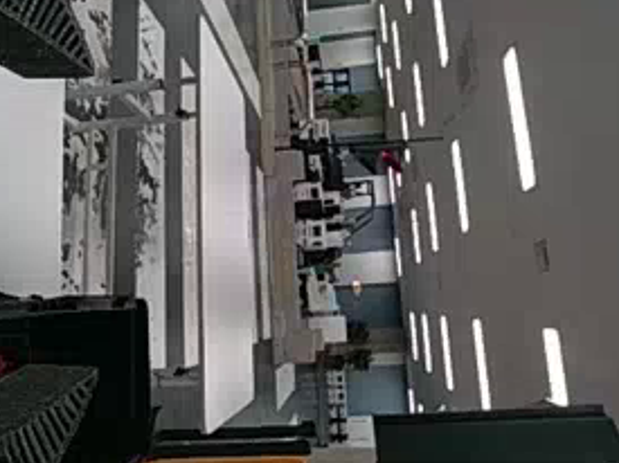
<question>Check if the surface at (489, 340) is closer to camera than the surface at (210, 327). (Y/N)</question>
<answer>N</answer>
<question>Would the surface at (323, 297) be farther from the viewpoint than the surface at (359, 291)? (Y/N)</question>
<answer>N</answer>
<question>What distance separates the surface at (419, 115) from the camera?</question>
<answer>8.45 meters</answer>
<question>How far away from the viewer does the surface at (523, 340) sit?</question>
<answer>4.66 meters</answer>
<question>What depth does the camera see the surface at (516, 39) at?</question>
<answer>4.31 meters</answer>
